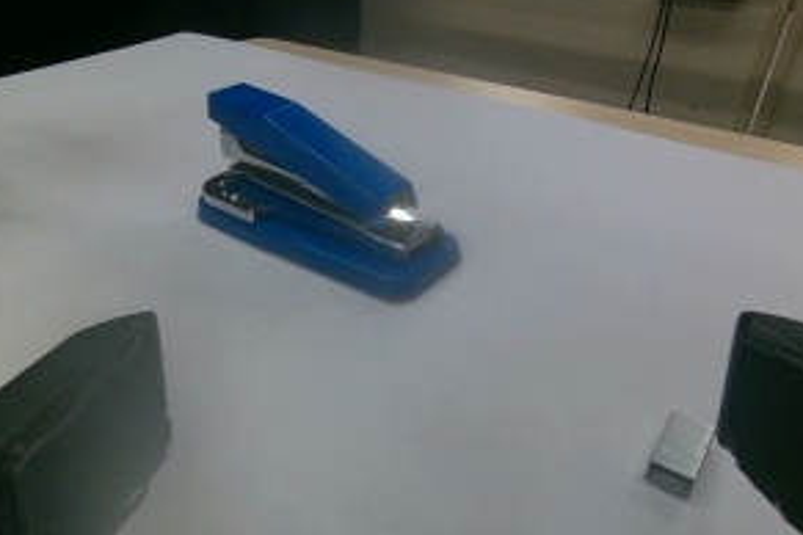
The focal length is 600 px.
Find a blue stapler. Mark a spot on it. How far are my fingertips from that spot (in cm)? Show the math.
Where the fingertips would meet: at (435, 329), depth ≈ 11.2 cm
Blue stapler: at (310, 199), depth ≈ 27.0 cm
Ahead = object depth - fingertip depth = 27.0 - 11.2 = 15.8 cm
Right of the fingertips ≈ -4.4 cm
Down from the fingertips ≈ -4.9 cm
Distance = sqrt(ahead^2 + right^2 + down^2) = sqrt(15.8^2 + (-4.4)^2 + (-4.9)^2) = 17.1 cm
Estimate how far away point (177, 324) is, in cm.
23.7
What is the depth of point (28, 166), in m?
0.36
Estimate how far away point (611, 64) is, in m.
1.39
